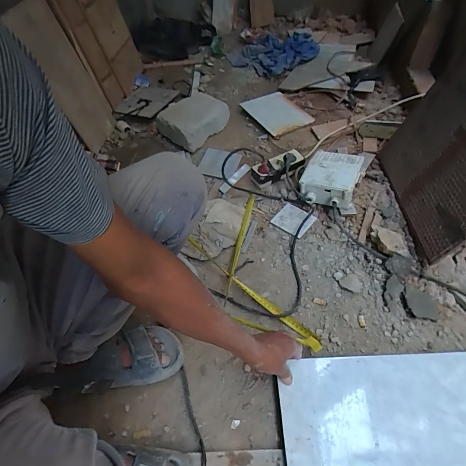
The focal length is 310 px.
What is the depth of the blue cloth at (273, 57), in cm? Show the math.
Endpoints: (235, 67), (305, 33)
True size ≈ 33.1 cm
Size in the image = sqrt((305 - 235)^2 + (67 - 33)^2) = 78 px
Depth = focal length * true size / size in the image = 310 * 33.1 / 78 = 131.6 cm
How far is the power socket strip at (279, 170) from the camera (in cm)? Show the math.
Endpoints: (252, 178), (303, 157)
True size ≈ 15.9 cm
Size in the image = sqrt((303 - 252)^2 + (178 - 157)^2) = 55 px
Depth = focal length * true size / size in the image = 310 * 15.9 / 55 = 89.6 cm
